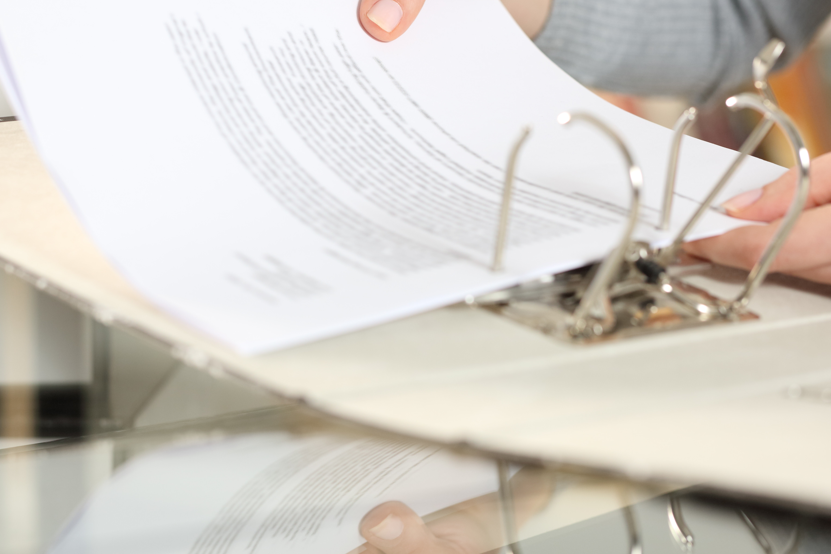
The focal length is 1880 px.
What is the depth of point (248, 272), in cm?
53.2
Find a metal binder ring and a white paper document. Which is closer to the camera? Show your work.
Metal binder ring: pixel (618, 254), depth ≈ 53.1 cm
White paper document: pixel (304, 140), depth ≈ 60.8 cm
Compare the depths: 53.1 < 60.8
Closer: metal binder ring
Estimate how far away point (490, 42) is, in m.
0.72
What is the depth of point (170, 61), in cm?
60.4
